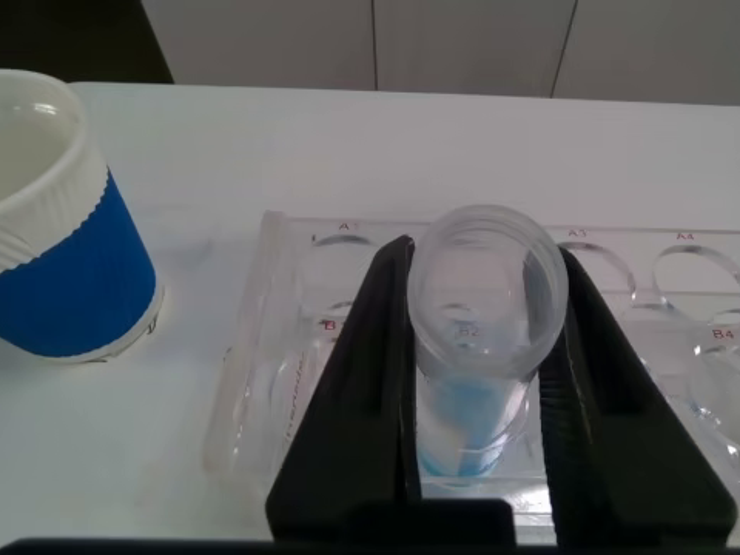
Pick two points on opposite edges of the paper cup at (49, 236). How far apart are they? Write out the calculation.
Physical size ≈ 10.0 cm
Edge pixels: (49, 77), (49, 356)
Apparent size = 356 − 77 = 279 px
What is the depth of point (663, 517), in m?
0.063
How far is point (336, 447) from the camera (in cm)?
7.3
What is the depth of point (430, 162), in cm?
27.1
